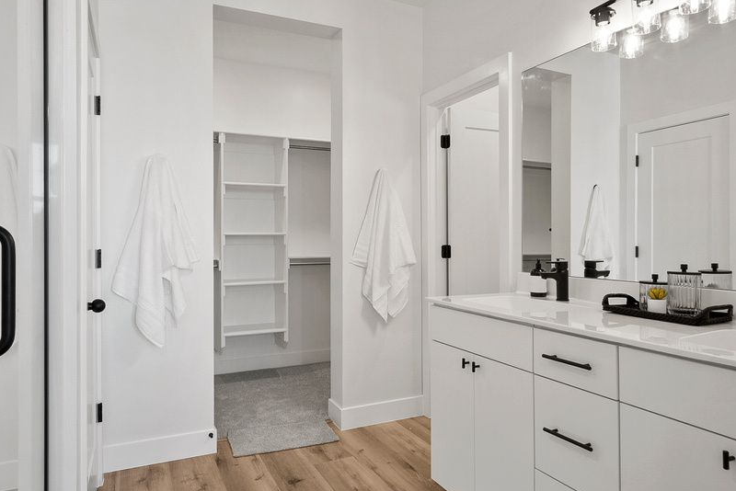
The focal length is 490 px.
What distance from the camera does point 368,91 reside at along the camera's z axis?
10.4 feet

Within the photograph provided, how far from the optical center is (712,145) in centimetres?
161

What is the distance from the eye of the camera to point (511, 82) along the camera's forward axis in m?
2.54

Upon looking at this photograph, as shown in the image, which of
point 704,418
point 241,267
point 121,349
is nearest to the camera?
point 704,418

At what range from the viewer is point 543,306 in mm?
2105

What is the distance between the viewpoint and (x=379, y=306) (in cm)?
308

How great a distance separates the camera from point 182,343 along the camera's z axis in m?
2.63

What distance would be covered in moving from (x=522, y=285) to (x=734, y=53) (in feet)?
4.33

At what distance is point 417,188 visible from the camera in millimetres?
3293

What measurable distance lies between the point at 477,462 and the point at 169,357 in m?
1.66

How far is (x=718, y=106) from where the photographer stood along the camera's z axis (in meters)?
1.59

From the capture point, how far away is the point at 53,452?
137 centimetres

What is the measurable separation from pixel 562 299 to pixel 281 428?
6.12 feet

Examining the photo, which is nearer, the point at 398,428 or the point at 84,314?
the point at 84,314

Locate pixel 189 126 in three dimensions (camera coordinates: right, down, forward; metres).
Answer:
(-0.97, -0.65, 2.67)

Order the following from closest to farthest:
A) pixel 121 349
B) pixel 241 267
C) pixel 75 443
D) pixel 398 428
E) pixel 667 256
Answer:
pixel 75 443 < pixel 667 256 < pixel 121 349 < pixel 398 428 < pixel 241 267

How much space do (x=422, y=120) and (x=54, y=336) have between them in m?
2.56

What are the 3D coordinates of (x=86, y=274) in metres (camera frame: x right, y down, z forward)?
(-0.98, 0.10, 1.71)

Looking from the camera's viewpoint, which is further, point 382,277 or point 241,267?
point 241,267

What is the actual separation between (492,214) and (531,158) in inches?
33.9

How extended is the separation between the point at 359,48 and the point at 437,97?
1.96 ft

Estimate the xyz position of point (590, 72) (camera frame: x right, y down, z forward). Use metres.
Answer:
(0.97, -0.75, 2.10)

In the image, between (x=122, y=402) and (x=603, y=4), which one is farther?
(x=122, y=402)
